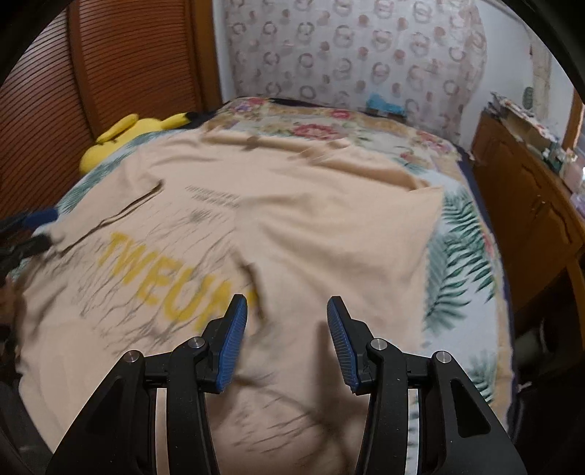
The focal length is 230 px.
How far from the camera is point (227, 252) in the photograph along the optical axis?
18.4 cm

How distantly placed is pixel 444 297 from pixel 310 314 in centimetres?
11.5

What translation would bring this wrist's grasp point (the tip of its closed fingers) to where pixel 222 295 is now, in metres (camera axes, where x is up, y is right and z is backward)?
(-0.003, -0.048, -0.029)

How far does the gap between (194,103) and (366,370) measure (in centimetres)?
147.1

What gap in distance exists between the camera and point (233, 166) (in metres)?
0.271

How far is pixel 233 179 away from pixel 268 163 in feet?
0.166

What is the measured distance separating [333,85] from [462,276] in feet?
6.544

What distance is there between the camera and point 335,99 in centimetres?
166.5

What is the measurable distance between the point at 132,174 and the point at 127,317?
0.239 metres

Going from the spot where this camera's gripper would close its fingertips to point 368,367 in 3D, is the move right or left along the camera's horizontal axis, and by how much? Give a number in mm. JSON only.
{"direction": "right", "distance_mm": 28}

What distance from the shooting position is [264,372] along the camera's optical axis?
123mm

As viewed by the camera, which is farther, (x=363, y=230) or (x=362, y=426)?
(x=363, y=230)

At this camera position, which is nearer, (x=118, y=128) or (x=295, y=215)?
(x=295, y=215)

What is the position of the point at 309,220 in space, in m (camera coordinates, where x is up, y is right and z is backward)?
(0.020, 0.021, -0.204)

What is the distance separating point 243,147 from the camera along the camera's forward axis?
1.011 ft

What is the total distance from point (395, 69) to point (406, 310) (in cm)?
199.6

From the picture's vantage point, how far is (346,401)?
10.7 cm

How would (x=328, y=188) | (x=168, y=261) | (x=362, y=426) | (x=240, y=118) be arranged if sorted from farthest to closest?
(x=240, y=118) → (x=328, y=188) → (x=168, y=261) → (x=362, y=426)

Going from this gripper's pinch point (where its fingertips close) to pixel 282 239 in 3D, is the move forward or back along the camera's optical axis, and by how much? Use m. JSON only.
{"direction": "forward", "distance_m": 0.062}

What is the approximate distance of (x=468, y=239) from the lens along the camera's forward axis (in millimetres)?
187

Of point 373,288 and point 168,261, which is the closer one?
point 373,288

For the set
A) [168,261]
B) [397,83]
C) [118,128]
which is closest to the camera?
[168,261]

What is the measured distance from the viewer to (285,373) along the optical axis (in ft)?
0.400

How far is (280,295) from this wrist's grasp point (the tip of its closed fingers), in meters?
0.029

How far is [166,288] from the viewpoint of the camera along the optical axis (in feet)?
0.533

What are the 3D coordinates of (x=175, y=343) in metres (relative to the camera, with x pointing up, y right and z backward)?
(-0.071, -0.078, -0.133)

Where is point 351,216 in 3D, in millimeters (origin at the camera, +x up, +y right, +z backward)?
(25, 62, -205)
